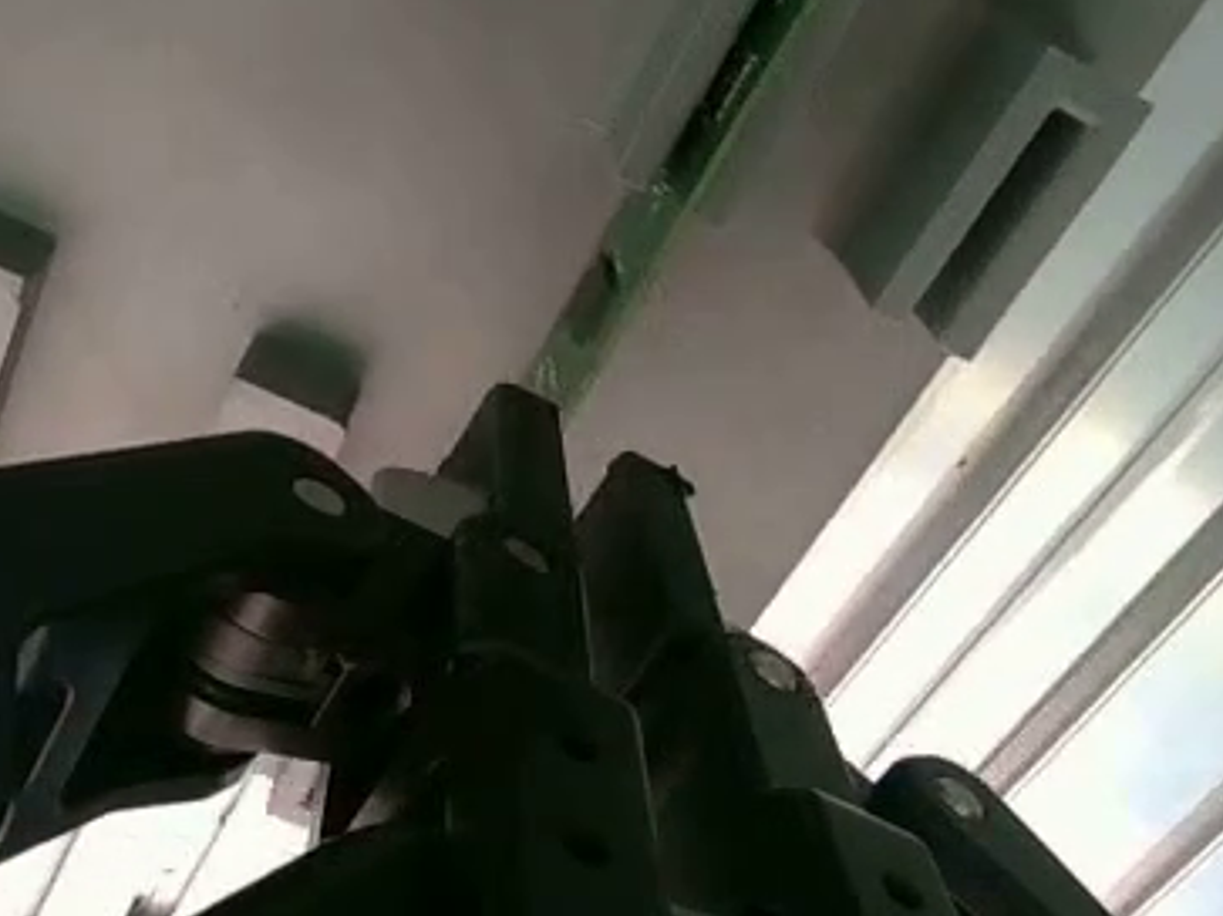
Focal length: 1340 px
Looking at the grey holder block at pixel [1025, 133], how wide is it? Approx. 22 mm
